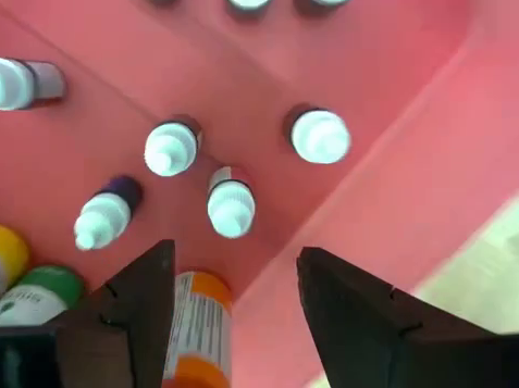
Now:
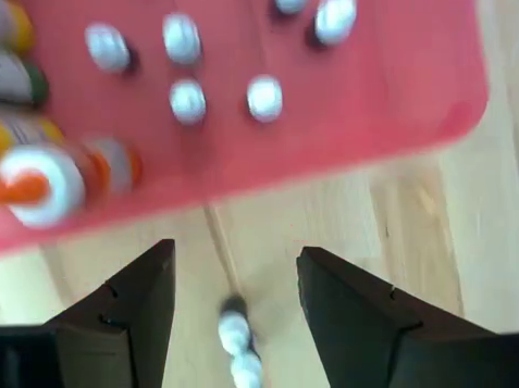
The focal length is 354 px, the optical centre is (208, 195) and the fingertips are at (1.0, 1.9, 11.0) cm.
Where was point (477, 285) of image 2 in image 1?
out of view
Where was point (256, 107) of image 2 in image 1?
[314, 159]
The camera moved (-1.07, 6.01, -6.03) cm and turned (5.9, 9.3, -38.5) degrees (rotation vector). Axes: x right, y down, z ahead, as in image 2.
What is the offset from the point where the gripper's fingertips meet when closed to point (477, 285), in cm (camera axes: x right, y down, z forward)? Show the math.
In image 1: out of view, so can't triangulate
Depth by eye ~ 22.4 cm
Right of the camera ~ 17.3 cm
Down from the camera ~ 5.8 cm
Offset = (right, down, depth) - fingertips = (17.3, 5.8, 22.4) - (1.0, 1.9, 11.0) = (16.3, 3.9, 11.4) cm
Between the fingers? no
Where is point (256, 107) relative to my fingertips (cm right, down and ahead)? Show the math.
In image 1: (314, 159)
Lens distortion: small
With the camera's turn undone = (314, 159) rotated by (-5.9, -9.3, 38.5) degrees = (246, 247)
Disparity in y = 247 - 107 = 140 px
Pixels from centre = 247 - 195 = 52 px
Depth = (focal length * move down - pixels from centre * move ahead) / disparity = (354 * 6.01 - 52 * (-6.03)) / 140 = (2127.54 - (-313.56)) / 140 = 2441.1 / 140 = 17.4 cm
Right of the camera = (x - centre x) * depth / focal length = (256 - 208) * 17.4 / 354 = 2.4 cm
Down from the camera = (y - centre y) * depth / focal length = (107 - 195) * 17.4 / 354 = -4.3 cm
Offset = (right, down, depth) - fingertips = (2.4, -4.3, 17.4) - (1.0, 1.9, 11.0) = (1.4, -6.2, 6.4) cm
Between the fingers? no
